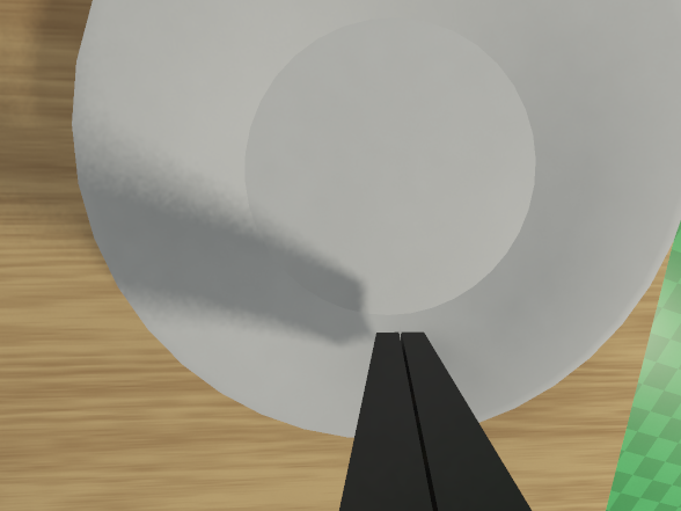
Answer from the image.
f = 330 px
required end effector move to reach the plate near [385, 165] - Left: 4 millimeters; up: 55 millimeters; forward: 15 millimeters.
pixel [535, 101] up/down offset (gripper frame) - Up: 73 millimeters.
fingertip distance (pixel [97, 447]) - 122 millimeters.
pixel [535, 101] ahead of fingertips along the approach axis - 15 millimeters.
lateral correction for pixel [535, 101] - Right.
